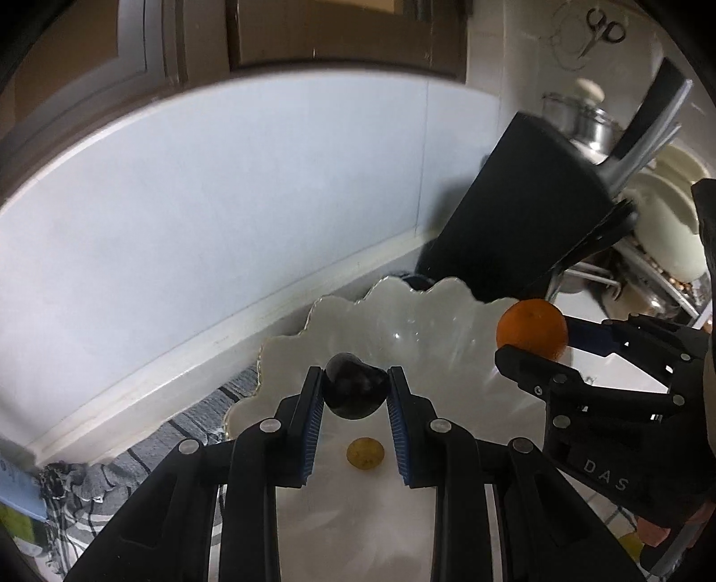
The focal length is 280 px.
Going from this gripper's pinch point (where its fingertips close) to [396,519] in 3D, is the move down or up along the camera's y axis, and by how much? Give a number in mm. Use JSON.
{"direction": "down", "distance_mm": 126}

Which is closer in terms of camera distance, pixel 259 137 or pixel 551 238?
pixel 259 137

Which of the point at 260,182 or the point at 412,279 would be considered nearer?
the point at 260,182

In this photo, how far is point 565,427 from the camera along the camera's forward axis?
2.64 inches

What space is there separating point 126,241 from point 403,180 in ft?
0.879

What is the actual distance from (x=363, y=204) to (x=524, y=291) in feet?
0.587

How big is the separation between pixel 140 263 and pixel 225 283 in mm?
77

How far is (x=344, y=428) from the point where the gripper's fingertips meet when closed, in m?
0.107

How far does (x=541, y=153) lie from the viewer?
0.151 meters

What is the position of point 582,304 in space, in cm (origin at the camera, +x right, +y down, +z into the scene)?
(35.5, -0.1, 32.0)

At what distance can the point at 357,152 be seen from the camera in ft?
0.718

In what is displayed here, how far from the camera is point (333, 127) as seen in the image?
0.619ft

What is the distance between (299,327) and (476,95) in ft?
1.207

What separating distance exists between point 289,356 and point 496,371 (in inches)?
7.34

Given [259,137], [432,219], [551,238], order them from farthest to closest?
[432,219] → [551,238] → [259,137]

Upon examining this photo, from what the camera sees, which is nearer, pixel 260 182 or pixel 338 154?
pixel 260 182

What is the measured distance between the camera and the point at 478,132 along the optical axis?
303 millimetres

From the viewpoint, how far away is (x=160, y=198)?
0.138 m

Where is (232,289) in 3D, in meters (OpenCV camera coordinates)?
(-0.105, -0.013, 0.222)

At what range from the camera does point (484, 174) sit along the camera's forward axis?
0.206 m

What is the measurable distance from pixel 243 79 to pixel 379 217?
197 millimetres

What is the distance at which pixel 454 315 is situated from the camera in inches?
9.81

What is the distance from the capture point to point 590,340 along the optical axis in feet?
0.390

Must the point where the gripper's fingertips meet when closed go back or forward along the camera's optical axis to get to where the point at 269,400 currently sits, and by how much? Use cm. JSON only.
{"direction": "forward", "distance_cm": 5.4}

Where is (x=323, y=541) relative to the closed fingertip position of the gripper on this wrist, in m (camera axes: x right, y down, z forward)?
(-0.021, 0.127, 0.006)

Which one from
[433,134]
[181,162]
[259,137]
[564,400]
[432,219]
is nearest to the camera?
[564,400]

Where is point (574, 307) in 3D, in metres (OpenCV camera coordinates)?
(0.329, 0.004, 0.315)
